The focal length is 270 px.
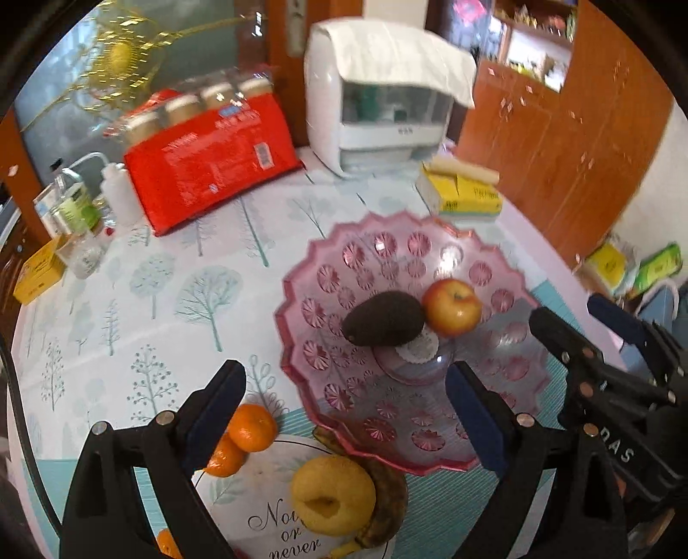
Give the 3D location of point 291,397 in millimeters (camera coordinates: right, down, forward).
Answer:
(-51, 105, 244)

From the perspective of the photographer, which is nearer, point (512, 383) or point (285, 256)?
point (512, 383)

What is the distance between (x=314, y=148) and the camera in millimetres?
477

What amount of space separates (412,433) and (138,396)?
296 mm

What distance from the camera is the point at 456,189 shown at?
378 millimetres

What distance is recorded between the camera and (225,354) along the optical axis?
26.3 cm

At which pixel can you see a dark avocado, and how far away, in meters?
(383, 318), 0.241 meters

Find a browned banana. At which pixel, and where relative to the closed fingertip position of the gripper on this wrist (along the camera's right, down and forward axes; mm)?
[389,503], offset (39, 141, 34)

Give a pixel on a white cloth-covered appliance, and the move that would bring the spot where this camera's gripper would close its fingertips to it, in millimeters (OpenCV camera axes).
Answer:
(378, 112), offset (59, -332, 230)

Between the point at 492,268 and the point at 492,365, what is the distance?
11.7cm

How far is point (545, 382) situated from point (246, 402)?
0.970 feet

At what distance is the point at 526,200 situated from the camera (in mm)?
1460

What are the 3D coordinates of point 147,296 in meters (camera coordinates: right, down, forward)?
(-0.273, 0.006, 0.296)

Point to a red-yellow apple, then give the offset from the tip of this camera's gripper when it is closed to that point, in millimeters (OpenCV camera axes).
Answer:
[451,307], offset (108, -20, 115)

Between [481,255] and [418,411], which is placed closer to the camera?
[418,411]

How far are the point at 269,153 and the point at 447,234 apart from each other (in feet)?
1.04

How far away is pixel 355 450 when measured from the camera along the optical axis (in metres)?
0.16

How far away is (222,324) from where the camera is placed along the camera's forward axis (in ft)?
0.93

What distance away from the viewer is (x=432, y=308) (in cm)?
25.4

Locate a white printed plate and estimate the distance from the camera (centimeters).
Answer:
(241, 507), 17.4 centimeters

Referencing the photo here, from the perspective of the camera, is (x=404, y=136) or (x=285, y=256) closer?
(x=285, y=256)

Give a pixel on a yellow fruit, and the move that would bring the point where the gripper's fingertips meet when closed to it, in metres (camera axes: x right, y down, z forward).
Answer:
[331,495], offset (-0.008, 0.110, 0.018)

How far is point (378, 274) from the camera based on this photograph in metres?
0.31
